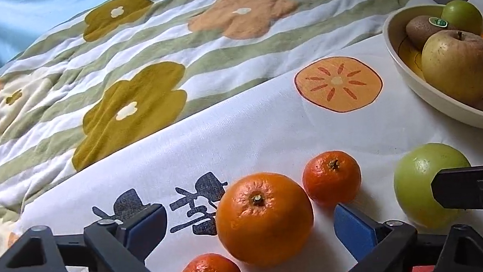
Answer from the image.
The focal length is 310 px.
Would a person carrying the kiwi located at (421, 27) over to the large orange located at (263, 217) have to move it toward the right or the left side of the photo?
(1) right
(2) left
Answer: (2) left
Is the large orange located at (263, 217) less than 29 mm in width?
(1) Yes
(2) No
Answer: (2) No
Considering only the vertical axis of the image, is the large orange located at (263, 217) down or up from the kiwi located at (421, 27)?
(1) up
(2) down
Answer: (2) down
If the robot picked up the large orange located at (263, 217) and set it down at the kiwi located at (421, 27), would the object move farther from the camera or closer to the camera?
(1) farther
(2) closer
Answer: (1) farther
